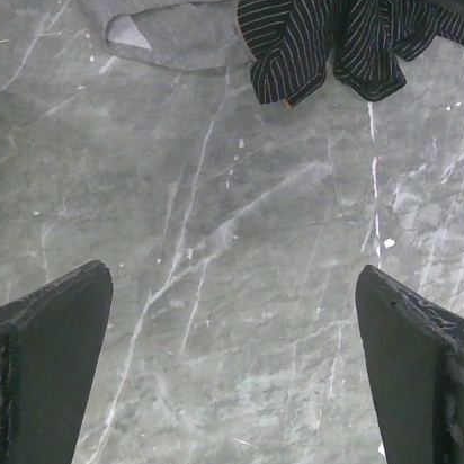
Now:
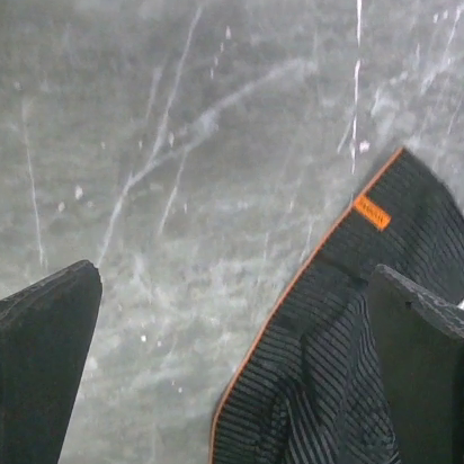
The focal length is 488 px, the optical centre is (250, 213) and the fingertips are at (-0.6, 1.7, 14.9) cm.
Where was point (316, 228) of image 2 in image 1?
[346, 332]
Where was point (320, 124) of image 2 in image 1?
[341, 224]
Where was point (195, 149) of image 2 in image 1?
[214, 261]
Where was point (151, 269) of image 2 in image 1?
[175, 391]
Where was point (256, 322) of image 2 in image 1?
[289, 442]
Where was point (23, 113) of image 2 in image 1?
[42, 239]
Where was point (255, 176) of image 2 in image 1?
[278, 283]
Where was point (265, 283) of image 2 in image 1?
[296, 397]
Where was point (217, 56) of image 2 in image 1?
[232, 167]
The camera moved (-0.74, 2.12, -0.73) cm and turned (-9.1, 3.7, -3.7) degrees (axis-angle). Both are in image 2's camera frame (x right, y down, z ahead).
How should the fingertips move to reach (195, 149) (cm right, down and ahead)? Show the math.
Match in image 1: (214, 261)
Lens distortion: small
Corrected for the turn = (214, 261) rotated by (9.1, -3.7, 3.7) degrees = (182, 180)
Disparity in y = 180 - 149 = 31 px
Pixels from centre = 180 - 213 = -33 px
Depth = (focal length · move down - pixels from centre · move ahead) / disparity = (488 · 2.12 - (-33) · (-0.73)) / 31 = (1034.56 - 24.09) / 31 = 1010.47 / 31 = 32.6 cm
Right of the camera = (x - centre x) · depth / focal length = (195 - 250) · 32.6 / 488 = -3.7 cm
Down from the camera = (y - centre y) · depth / focal length = (149 - 213) · 32.6 / 488 = -4.3 cm
Offset = (right, down, depth) - fingertips = (-3.7, -4.3, 32.6) - (-0.6, 1.7, 14.9) = (-3.1, -6.0, 17.7) cm
Between the fingers? no
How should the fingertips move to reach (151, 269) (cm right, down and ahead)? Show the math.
Match in image 1: (175, 391)
Lens distortion: small
Corrected for the turn = (175, 391) rotated by (9.1, -3.7, 3.7) degrees = (138, 303)
Disparity in y = 303 - 269 = 34 px
Pixels from centre = 303 - 213 = 90 px
Depth = (focal length · move down - pixels from centre · move ahead) / disparity = (488 · 2.12 - 90 · (-0.73)) / 34 = (1034.56 - (-65.7)) / 34 = 1100.26 / 34 = 32.4 cm
Right of the camera = (x - centre x) · depth / focal length = (151 - 250) · 32.4 / 488 = -6.6 cm
Down from the camera = (y - centre y) · depth / focal length = (269 - 213) · 32.4 / 488 = 3.7 cm
Offset = (right, down, depth) - fingertips = (-6.6, 3.7, 32.4) - (-0.6, 1.7, 14.9) = (-6.0, 2.0, 17.5) cm
Between the fingers? no
